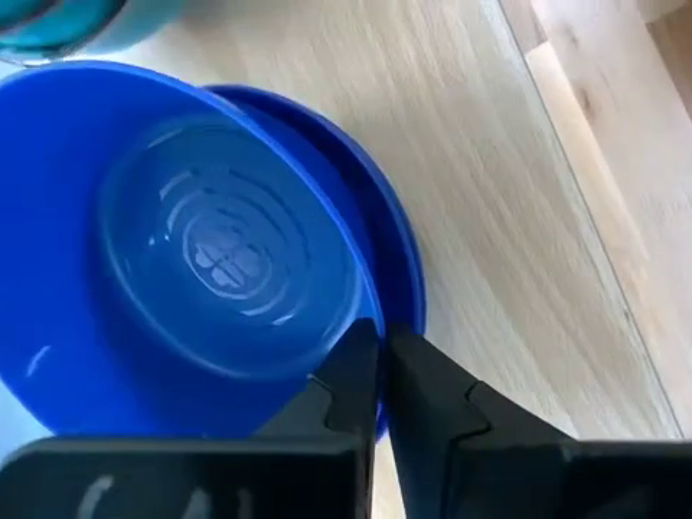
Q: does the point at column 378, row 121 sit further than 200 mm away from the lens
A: nope
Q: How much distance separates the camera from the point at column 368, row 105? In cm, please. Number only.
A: 15.9
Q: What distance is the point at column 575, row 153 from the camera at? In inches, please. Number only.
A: 10.5
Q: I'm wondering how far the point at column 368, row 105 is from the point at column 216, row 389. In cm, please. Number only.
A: 10.7
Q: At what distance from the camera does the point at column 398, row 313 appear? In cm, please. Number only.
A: 12.0
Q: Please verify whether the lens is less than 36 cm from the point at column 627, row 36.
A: yep
